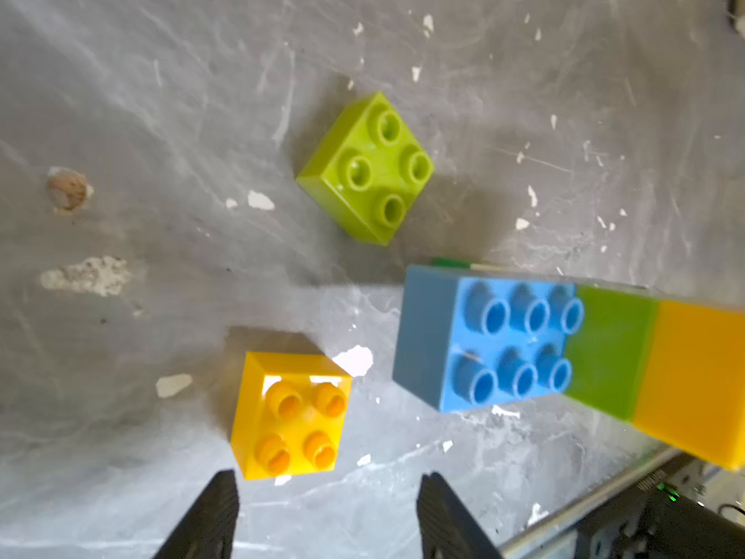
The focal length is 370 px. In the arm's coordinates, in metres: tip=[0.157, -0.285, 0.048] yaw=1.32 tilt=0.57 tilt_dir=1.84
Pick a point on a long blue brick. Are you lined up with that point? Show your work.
Long blue brick: pixel (482, 329)
Where the gripper would land: (289, 451)
Gap right in the picture ~ 0.033 m
Gap up in the picture ~ 0.041 m
Picture right, in the arm's axes = (cos(yaw), sin(yaw)) = (cos(1.32), sin(1.32)) = (0.248, 0.969)
Picture up, in the arm's axes = (-sin(yaw), cos(yaw)) = (-0.969, 0.248)
Move = gap right * picture right + gap up * picture up = 0.033 * (0.248, 0.969) + 0.041 * (-0.969, 0.248) = (-0.032, 0.042) m
Goal = tip + move = (0.157, -0.285) + (-0.032, 0.042) = (0.125, -0.243) m
Length of the move = sqrt((-0.032)**2 + 0.042**2) = 0.053 m
Lined up (within 0.02 m)? 0.053 >= 0.02, so no
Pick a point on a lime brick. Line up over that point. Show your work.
Lime brick: pixel (368, 170)
Where the gripper would land: (289, 451)
Gap right in the picture ~ 0.026 m
Gap up in the picture ~ 0.078 m
Picture right, in the arm's axes = (cos(yaw), sin(yaw)) = (cos(1.32), sin(1.32)) = (0.248, 0.969)
Picture up, in the arm's axes = (-sin(yaw), cos(yaw)) = (-0.969, 0.248)
Move = gap right * picture right + gap up * picture up = 0.026 * (0.248, 0.969) + 0.078 * (-0.969, 0.248) = (-0.069, 0.045) m
Goal = tip + move = (0.157, -0.285) + (-0.069, 0.045) = (0.088, -0.240) m
Length of the move = sqrt((-0.069)**2 + 0.045**2) = 0.082 m
Lined up already (within 0.02 m)? 0.082 >= 0.02, so no
